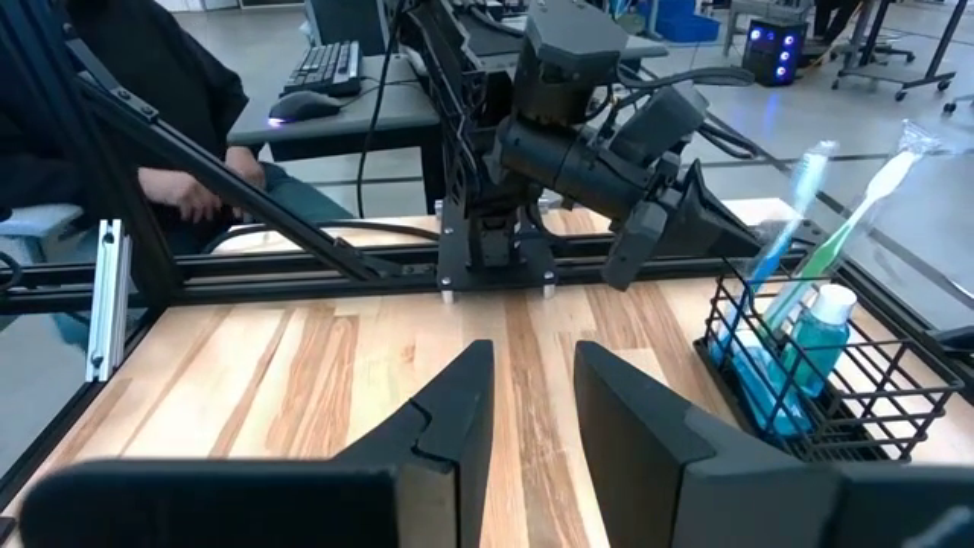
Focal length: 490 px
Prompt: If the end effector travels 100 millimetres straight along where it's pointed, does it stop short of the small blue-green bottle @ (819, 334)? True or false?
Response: True

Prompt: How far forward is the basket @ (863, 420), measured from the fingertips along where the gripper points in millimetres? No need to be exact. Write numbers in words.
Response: One hundred fifty-nine millimetres

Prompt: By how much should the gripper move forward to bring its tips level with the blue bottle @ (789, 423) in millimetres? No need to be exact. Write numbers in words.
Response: One hundred ninety-three millimetres

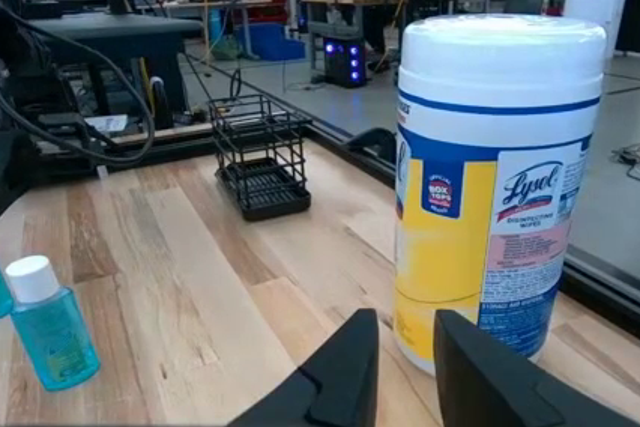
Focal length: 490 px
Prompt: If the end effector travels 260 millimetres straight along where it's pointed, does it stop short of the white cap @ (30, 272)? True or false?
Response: False

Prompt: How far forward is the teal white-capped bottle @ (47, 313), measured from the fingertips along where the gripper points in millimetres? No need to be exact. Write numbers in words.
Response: One hundred sixty-three millimetres

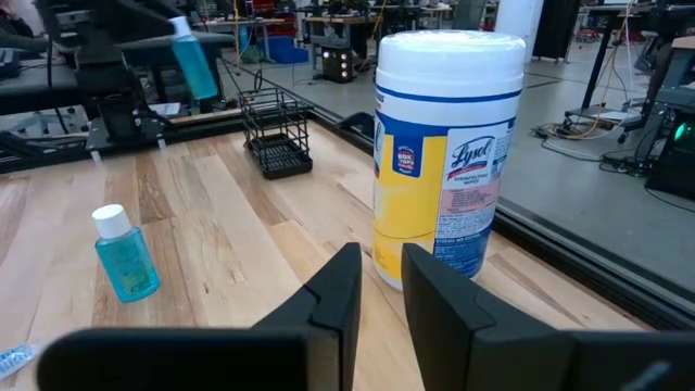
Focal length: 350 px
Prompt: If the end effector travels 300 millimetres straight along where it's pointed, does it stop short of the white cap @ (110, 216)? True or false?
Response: False

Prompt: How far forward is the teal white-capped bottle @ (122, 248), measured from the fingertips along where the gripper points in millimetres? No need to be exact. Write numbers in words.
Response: One hundred sixty-three millimetres

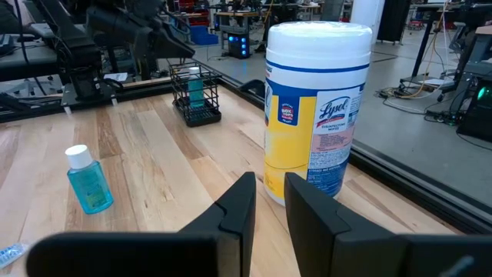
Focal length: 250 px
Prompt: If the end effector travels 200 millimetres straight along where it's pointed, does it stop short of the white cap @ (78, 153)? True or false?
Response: False

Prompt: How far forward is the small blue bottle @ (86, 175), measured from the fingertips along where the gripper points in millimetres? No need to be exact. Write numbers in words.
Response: One hundred sixty-three millimetres

